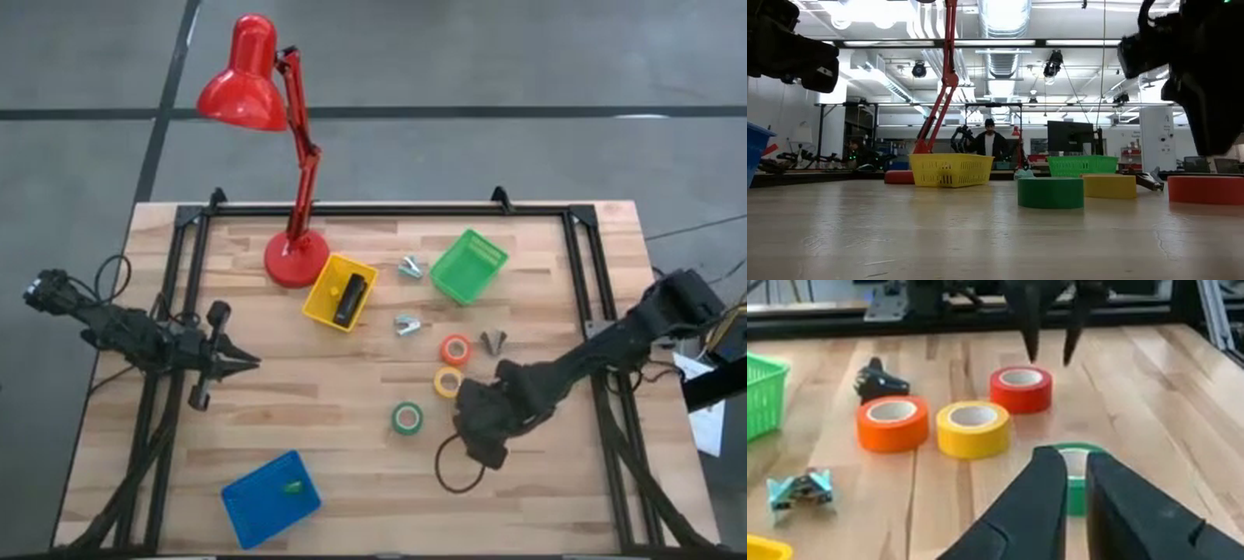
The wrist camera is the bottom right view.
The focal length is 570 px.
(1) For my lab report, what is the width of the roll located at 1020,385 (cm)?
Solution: 5.8cm
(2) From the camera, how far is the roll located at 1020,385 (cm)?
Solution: 53.8cm
